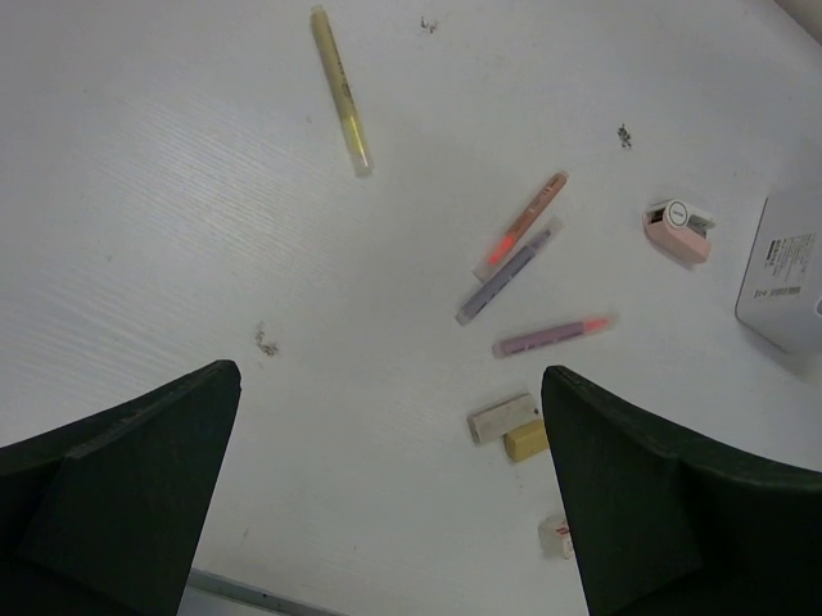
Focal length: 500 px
[request] you're the gripper. is the pen seen at [520, 259] less than 4.3in from your fingertips?
[reply] No.
[request] How much more must the gripper move forward for its fingers to be level with the box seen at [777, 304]? Give it in inches.
[reply] Around 8.1in.
[request] Give me the fingertip distance to the yellow highlighter. Give it in inches.
[reply] Around 10.1in.
[request] How far must I translate sideways so my jaws align with the box? Give it in inches.
[reply] Right by 13.1in.
